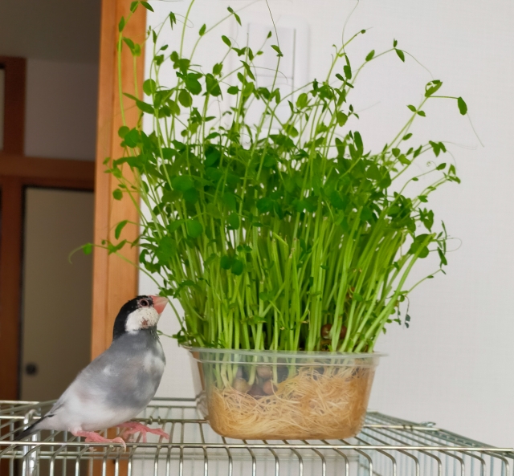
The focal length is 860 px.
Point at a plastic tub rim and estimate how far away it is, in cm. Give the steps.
Pixel: (283, 355)
Opposite edges: (182, 347), (385, 356)
Size in pixels = √((385 - 182)² + (356 - 347)²) = 203 px
Physical size ≈ 13.8 cm
Distance from the camera = focal length × physical size / size in pixels = 860 × 13.8 / 203 = 58.5 cm
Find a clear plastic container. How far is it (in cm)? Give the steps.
Pixel: (283, 392)
Opposite edges: (196, 389), (368, 396)
Size in pixels = √((368 - 196)² + (396 - 389)²) = 172 px
Physical size ≈ 11.8 cm
Distance from the camera = focal length × physical size / size in pixels = 860 × 11.8 / 172 = 59.0 cm
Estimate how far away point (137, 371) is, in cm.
60.0
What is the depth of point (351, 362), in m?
0.60
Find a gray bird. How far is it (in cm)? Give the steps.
Pixel: (114, 379)
Opposite edges: (75, 435), (167, 300)
Size in pixels = √((167 - 75)² + (435 - 300)²) = 163 px
Physical size ≈ 11.4 cm
Distance from the camera = focal length × physical size / size in pixels = 860 × 11.4 / 163 = 60.1 cm
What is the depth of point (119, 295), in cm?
81.3
